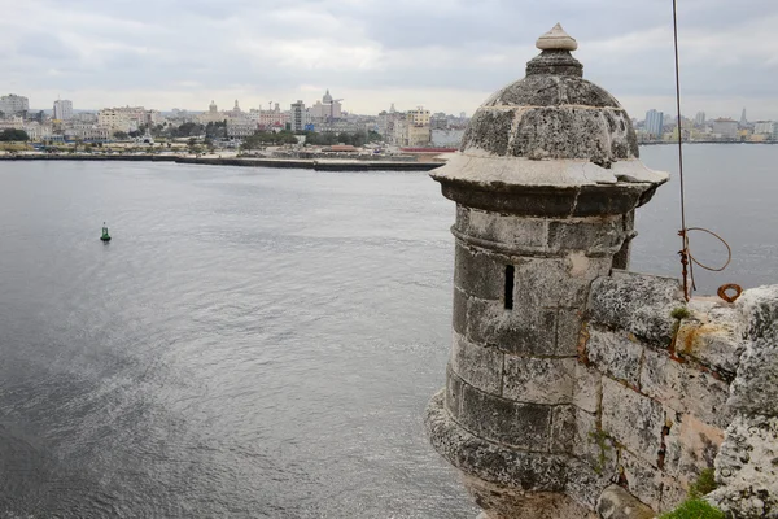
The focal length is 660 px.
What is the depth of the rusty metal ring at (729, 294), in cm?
292.4
